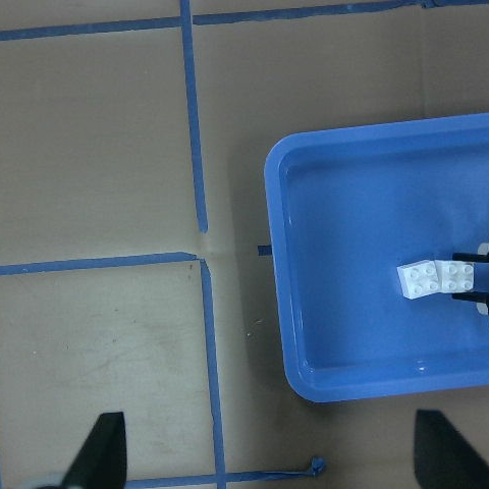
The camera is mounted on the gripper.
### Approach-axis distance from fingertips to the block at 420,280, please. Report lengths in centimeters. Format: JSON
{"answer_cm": 31.4}

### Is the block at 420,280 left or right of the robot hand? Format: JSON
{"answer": "right"}

